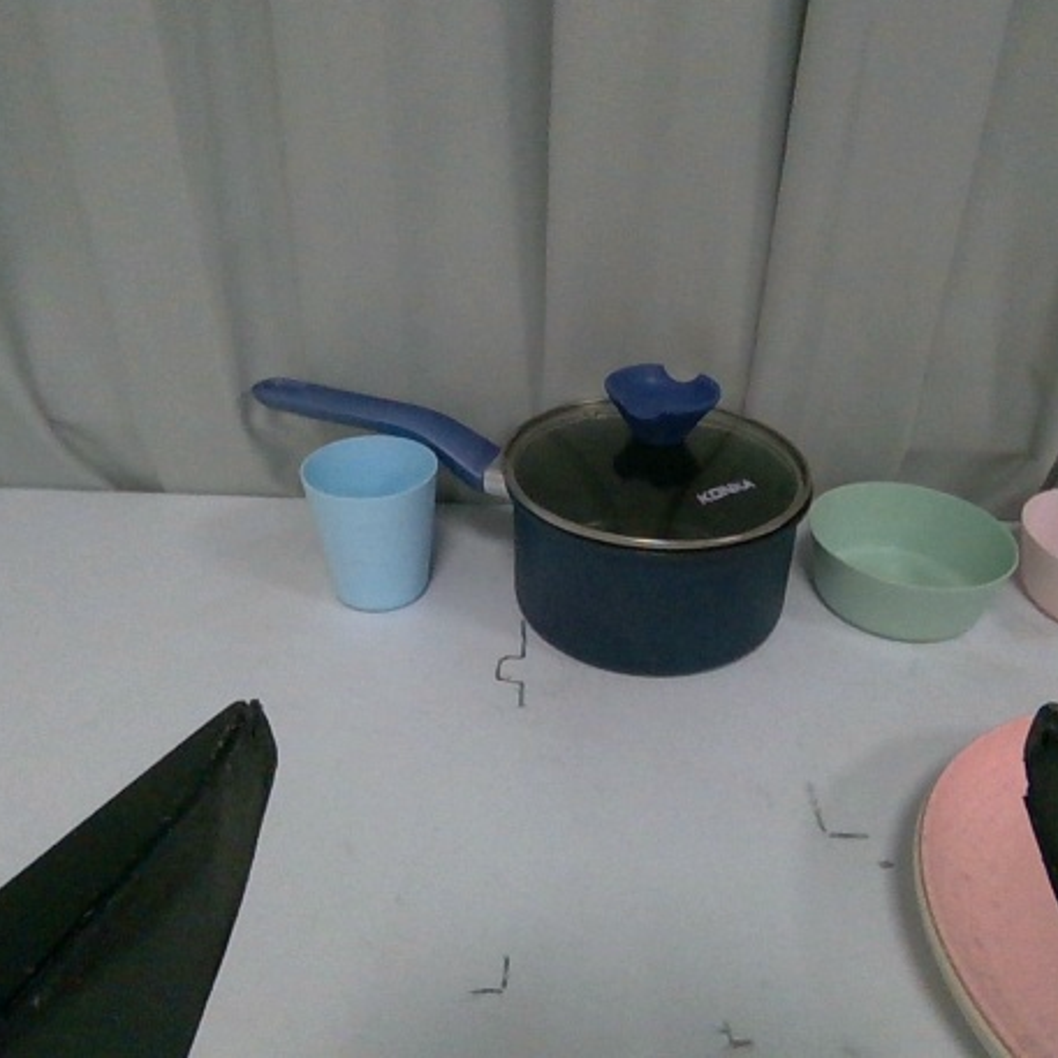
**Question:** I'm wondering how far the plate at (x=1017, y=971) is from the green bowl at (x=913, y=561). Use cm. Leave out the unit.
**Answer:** 29.4

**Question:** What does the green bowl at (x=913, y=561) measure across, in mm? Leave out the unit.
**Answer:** 117

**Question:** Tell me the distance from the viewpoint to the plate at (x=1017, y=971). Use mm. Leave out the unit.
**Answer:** 341

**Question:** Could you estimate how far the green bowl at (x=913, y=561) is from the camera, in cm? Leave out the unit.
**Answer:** 59.2

